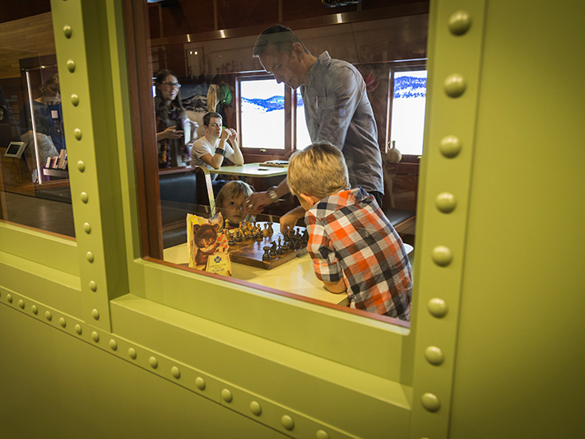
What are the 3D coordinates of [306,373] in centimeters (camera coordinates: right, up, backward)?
(3, -30, -76)

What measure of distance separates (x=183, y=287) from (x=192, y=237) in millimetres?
191

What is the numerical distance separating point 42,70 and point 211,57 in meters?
0.73

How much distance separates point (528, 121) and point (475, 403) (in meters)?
0.42

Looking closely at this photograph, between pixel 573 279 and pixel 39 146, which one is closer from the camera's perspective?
pixel 573 279

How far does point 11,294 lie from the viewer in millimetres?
1395

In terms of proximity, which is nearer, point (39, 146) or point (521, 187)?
point (521, 187)

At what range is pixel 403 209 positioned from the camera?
761 millimetres

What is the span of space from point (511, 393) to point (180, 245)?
2.92 ft

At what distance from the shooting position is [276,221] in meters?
1.14

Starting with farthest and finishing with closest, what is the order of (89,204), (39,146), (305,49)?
(39,146), (89,204), (305,49)

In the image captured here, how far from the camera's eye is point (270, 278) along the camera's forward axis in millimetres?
1090

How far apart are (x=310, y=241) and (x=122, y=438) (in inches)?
31.3

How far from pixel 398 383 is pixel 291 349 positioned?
230mm

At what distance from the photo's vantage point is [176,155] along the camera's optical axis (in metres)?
1.11

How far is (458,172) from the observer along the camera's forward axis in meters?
0.56

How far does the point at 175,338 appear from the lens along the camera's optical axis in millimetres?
969

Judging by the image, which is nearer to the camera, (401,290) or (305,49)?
(305,49)

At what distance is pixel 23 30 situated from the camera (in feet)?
4.45

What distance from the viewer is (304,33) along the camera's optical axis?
819 millimetres

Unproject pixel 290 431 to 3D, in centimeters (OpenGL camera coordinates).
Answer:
(0, -43, -81)

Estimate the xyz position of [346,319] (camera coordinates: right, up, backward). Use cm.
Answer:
(10, -19, -76)

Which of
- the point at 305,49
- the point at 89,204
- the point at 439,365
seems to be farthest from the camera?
the point at 89,204
